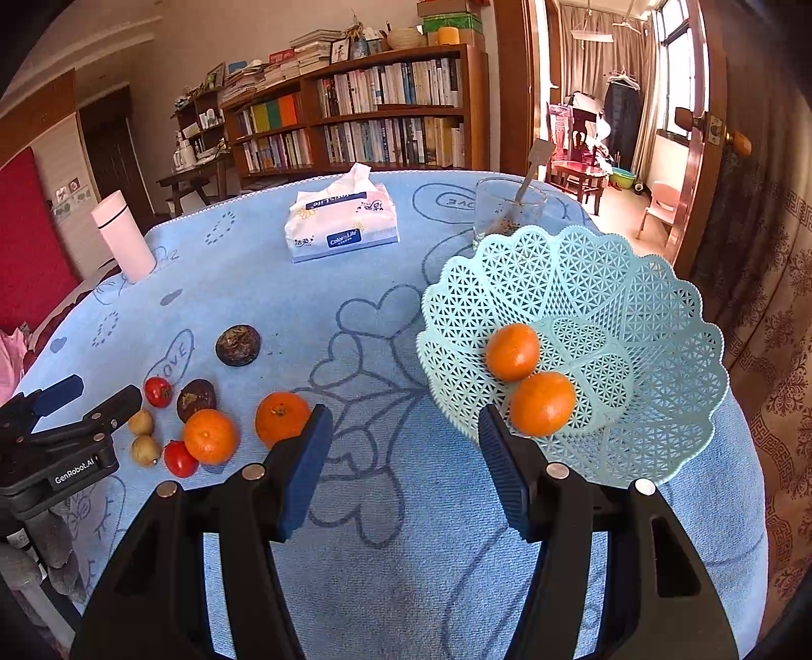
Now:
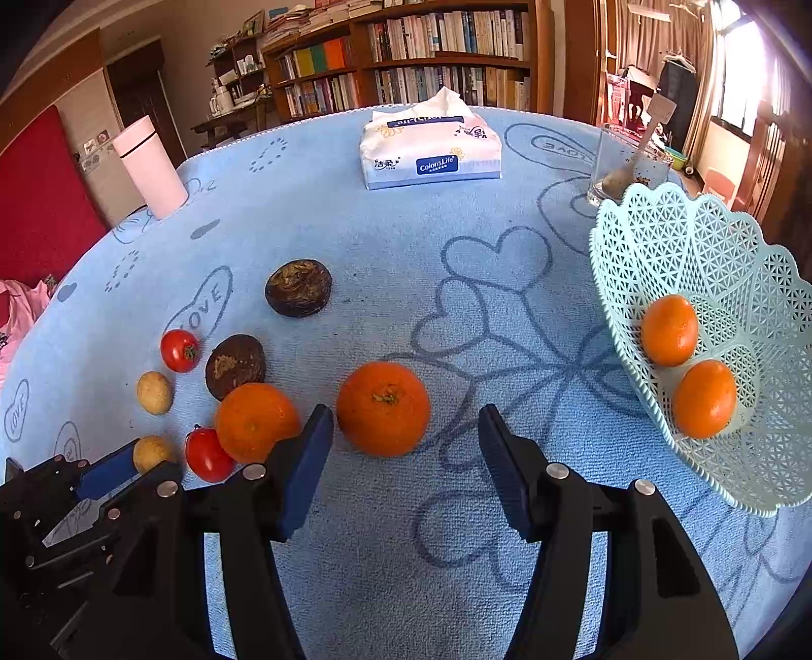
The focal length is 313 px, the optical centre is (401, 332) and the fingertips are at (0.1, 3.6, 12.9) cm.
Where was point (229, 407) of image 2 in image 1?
[191, 424]
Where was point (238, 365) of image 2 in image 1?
[198, 399]
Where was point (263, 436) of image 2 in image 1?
[213, 441]
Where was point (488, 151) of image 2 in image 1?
[385, 221]
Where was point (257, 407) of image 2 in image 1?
[209, 423]
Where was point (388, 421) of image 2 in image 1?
[280, 427]
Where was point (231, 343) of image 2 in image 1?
[193, 385]
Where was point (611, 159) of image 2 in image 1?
[486, 212]
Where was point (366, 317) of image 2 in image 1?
[282, 364]
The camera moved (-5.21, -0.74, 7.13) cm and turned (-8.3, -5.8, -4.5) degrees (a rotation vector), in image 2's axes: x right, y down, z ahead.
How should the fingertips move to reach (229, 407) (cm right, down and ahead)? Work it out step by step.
Match in image 1: (191, 424)
Lens distortion: too large to triangulate
Depth by eye ≈ 11.7 cm
Right of the camera ≈ -7.4 cm
Down from the camera ≈ 3.2 cm
From the fingertips = (right, down, depth) - fingertips = (-7.4, 3.2, 11.7) - (0.1, 3.6, 12.9) = (-7.5, -0.4, -1.2) cm
Would closing now pinch that exact spot? no
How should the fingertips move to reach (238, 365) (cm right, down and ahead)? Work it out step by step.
Match in image 1: (198, 399)
Lens distortion: too large to triangulate
Depth by eye ≈ 14.2 cm
Right of the camera ≈ -8.2 cm
Down from the camera ≈ 1.7 cm
From the fingertips = (right, down, depth) - fingertips = (-8.2, 1.7, 14.2) - (0.1, 3.6, 12.9) = (-8.3, -1.9, 1.3) cm
Would closing now pinch that exact spot? no
